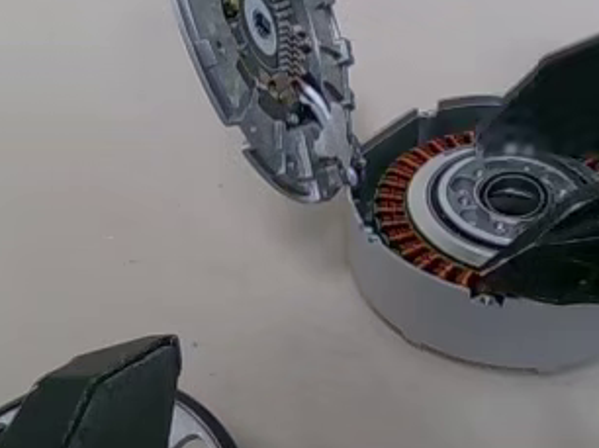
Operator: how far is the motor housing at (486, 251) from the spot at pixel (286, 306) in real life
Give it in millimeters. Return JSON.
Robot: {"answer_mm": 50}
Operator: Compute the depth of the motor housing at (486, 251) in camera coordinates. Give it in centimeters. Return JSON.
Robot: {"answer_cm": 16.7}
